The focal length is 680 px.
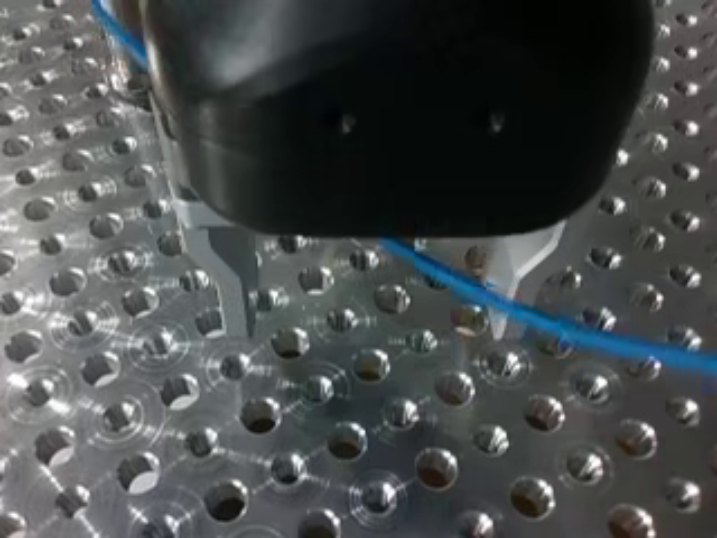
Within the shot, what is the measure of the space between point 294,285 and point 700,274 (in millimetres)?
105

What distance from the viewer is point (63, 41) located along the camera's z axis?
23.4 centimetres

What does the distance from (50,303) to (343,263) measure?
0.076 metres

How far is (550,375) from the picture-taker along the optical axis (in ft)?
0.532

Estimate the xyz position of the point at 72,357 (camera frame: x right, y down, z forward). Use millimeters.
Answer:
(-68, 21, 160)

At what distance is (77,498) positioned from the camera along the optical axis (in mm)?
140

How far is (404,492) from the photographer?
5.65 inches

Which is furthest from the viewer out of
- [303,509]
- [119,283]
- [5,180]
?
[5,180]

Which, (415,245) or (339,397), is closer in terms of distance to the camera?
(339,397)

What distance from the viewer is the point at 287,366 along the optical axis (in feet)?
0.527

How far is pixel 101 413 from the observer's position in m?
0.151

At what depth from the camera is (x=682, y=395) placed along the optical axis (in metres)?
0.160

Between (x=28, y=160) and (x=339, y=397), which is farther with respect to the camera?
(x=28, y=160)

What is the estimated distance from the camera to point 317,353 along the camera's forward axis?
0.163 metres

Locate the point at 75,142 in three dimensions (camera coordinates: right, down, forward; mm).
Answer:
(-86, -38, 204)

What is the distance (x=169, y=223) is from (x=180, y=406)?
5.6cm

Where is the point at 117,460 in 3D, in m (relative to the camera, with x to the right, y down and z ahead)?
(-0.052, 0.042, 0.145)

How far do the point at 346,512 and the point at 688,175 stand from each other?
0.471 ft

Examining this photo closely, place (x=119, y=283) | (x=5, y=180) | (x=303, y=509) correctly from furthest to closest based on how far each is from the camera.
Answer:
(x=5, y=180) > (x=119, y=283) > (x=303, y=509)

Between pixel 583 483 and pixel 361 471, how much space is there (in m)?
0.047

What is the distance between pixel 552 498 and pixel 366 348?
0.052m

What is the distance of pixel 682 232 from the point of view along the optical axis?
191mm

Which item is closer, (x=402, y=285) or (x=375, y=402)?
(x=375, y=402)
